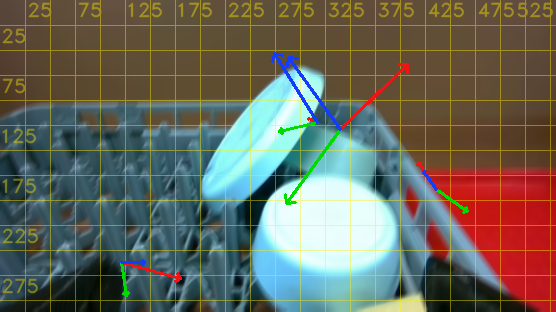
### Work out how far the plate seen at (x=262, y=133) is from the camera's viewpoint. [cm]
27

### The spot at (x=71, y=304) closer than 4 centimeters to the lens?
no

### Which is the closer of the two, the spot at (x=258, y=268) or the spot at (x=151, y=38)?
spot at (x=258, y=268)

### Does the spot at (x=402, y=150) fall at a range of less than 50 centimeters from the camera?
yes

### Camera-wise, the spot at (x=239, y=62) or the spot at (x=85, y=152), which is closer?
spot at (x=85, y=152)

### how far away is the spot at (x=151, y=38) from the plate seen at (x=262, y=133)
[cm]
40

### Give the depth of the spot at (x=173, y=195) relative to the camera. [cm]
39

